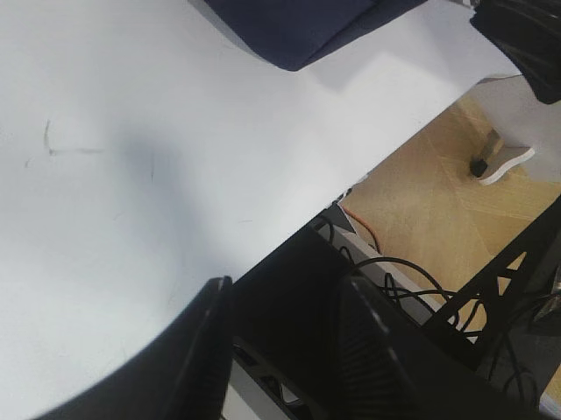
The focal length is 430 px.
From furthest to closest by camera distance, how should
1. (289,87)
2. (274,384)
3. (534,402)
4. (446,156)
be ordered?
(446,156), (274,384), (534,402), (289,87)

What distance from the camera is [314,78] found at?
0.346 m

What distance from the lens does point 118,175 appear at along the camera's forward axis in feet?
0.966

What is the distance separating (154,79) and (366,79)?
173 millimetres

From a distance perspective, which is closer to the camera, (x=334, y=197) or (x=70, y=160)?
(x=70, y=160)

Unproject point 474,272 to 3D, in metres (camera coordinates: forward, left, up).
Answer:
(1.513, -0.676, -0.268)

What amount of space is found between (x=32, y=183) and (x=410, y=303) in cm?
60.3

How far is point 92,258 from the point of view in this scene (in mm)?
292

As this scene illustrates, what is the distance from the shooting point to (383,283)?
0.785 metres

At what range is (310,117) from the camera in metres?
0.347

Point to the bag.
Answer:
(299, 34)

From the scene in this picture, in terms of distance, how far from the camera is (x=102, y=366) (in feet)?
0.988

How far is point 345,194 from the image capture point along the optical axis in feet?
1.239

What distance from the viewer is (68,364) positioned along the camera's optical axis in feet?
0.959

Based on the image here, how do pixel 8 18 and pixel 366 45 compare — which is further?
pixel 366 45

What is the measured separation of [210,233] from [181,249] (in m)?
0.024

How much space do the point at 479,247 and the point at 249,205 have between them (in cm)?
139.3

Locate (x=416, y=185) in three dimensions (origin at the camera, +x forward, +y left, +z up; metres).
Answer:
(1.404, -0.443, 0.032)
